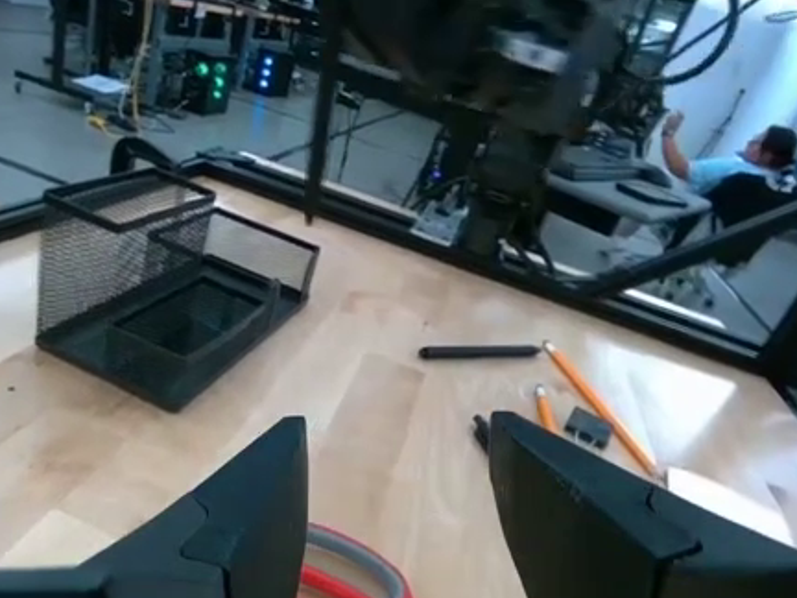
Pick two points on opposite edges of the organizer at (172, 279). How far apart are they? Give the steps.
True size ≈ 13.7 cm
Opposite edges: (111, 380), (204, 189)
Apparent size = √((204 - 111)² + (380 - 189)²) = 212 px
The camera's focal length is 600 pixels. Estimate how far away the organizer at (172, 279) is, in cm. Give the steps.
Depth = focal length · true size / apparent size = 600 · 13.7 / 212 = 38.8 cm
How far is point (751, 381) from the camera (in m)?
0.627
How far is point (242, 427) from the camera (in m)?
0.348
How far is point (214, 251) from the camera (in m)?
0.500
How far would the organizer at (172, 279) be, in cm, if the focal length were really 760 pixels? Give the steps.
Depth = focal length · true size / apparent size = 760 · 13.7 / 212 = 49.1 cm
